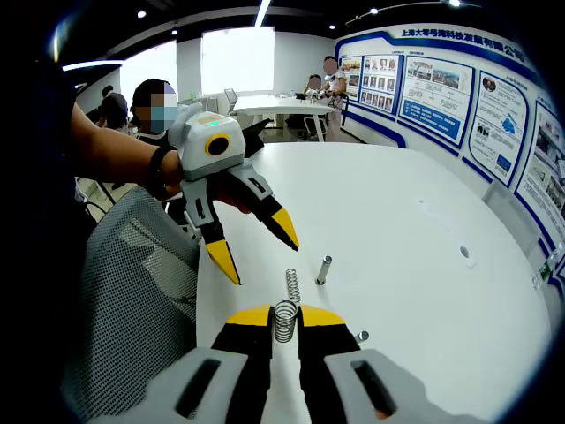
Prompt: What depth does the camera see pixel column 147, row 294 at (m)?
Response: About 0.185 m.

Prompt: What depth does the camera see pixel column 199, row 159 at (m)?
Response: About 0.171 m.

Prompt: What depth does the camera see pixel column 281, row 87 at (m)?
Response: About 3.655 m.

